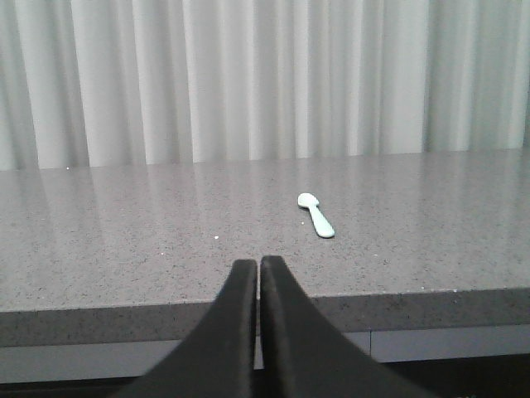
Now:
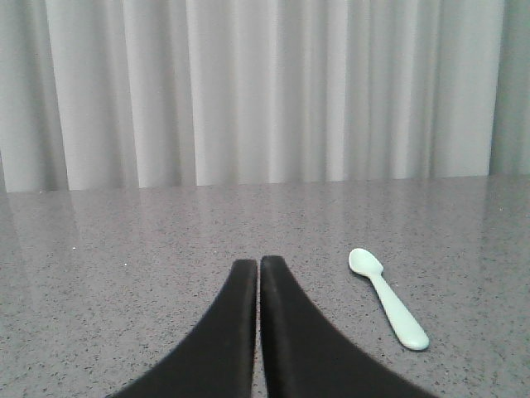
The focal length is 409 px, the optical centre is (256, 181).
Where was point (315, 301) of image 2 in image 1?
[272, 220]
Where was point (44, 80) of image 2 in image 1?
[69, 79]
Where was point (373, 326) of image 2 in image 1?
[305, 229]
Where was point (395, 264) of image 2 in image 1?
[329, 203]
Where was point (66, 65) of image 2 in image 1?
[88, 67]
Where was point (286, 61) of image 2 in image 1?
[262, 63]
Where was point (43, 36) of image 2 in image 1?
[69, 44]
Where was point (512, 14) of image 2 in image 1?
[437, 25]
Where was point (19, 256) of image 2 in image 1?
[67, 205]
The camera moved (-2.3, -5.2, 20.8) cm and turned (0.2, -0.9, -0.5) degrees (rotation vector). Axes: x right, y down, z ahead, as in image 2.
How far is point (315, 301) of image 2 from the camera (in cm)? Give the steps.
Match in image 1: (272, 220)
Lens distortion: small
Corrected for the turn = (272, 220) rotated by (-0.2, 0.9, 0.5) degrees = (278, 222)
Shift in y = 222 - 301 = -79 px
Pixels from centre = 222 - 181 = 41 px
Depth = (focal length * move down - pixels from centre * move ahead) / shift = (409 * (-5.2) - 41 * 20.8) / (-79) = (-2126.8 - 852.8) / (-79) = -2979.6 / (-79) = 37.7 cm
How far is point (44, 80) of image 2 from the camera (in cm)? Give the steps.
Match in image 1: (69, 79)
Lens distortion: small
Corrected for the turn = (69, 79) rotated by (-0.2, 0.9, 0.5) degrees = (78, 80)
Shift in x = 78 - 44 = 34 px
Pixels from centre = 78 - 256 = -178 px
Depth = (focal length * move right - pixels from centre * move ahead) / shift = (409 * (-2.3) - (-178) * 20.8) / 34 = (-940.7 - (-3702.4)) / 34 = 2761.7 / 34 = 81.2 cm
